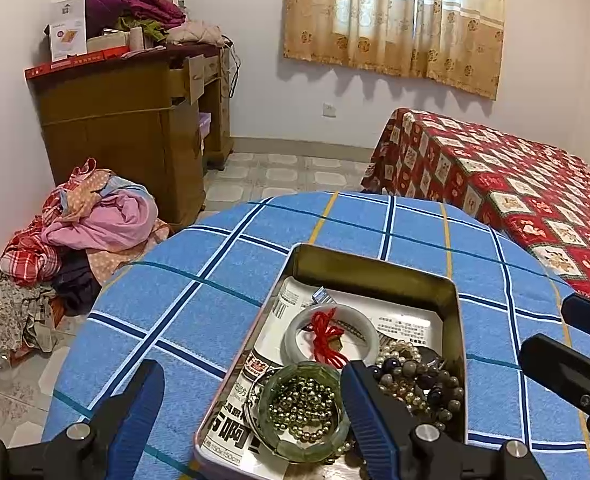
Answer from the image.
**Tell me the distance between the camera and the open tin at (376, 279). (in meters) Digits only.**
0.285

**Give me the direct distance from the open tin at (376, 279) to the blue checked tablecloth at (193, 296). (in meters) Digits only.**
0.160

**distance camera the blue checked tablecloth at (193, 296)
(in meters) Digits only.**
0.269

**What's the camera's distance to the spot at pixel (285, 205)? (in meters) Digits only.**
0.409

**i need the depth for the spot at pixel (219, 232)
(in meters) Digits only.**
0.347

